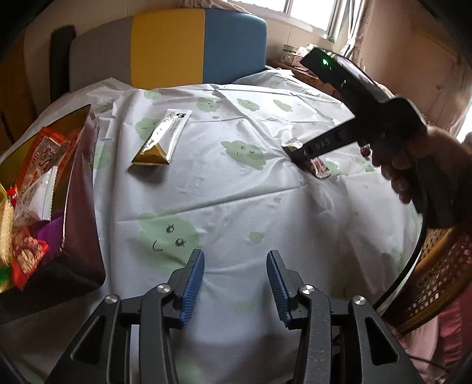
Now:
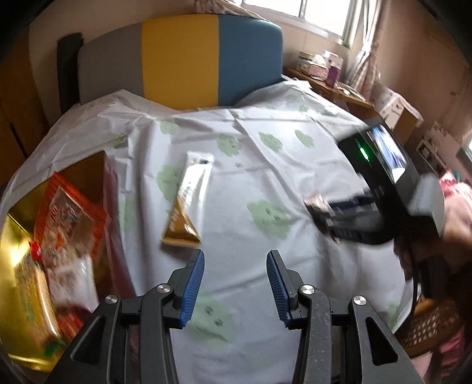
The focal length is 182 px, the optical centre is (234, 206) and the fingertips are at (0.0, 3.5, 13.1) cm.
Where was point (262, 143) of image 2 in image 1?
[239, 105]
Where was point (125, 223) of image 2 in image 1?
[99, 161]
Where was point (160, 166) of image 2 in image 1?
[140, 118]
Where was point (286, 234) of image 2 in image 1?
[262, 167]
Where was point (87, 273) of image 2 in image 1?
[49, 181]
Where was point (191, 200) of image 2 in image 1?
[165, 136]
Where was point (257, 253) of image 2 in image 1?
[231, 179]
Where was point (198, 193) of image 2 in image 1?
[173, 133]
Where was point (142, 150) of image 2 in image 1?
[125, 109]
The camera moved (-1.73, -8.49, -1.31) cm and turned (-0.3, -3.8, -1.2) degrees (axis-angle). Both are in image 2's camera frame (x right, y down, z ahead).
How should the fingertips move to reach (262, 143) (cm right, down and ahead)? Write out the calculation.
Match in image 1: (239, 105)
Lens distortion: too large to triangulate
Depth ≈ 34.1 cm
Right of the camera ≈ 5.4 cm
Down from the camera ≈ -12.3 cm
From the fingertips = (right, down, depth) - fingertips = (5.4, -12.3, 34.1) - (0.0, 3.5, 13.1) = (5.4, -15.8, 21.0) cm
Between the fingers? no
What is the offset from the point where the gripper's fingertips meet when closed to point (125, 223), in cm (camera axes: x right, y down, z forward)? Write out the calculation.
Match in image 1: (99, 161)
Lens distortion: too large to triangulate
Depth ≈ 20.8 cm
Right of the camera ≈ -14.4 cm
Down from the camera ≈ 2.3 cm
From the fingertips = (right, down, depth) - fingertips = (-14.4, 2.3, 20.8) - (0.0, 3.5, 13.1) = (-14.4, -1.2, 7.7) cm
Between the fingers? no
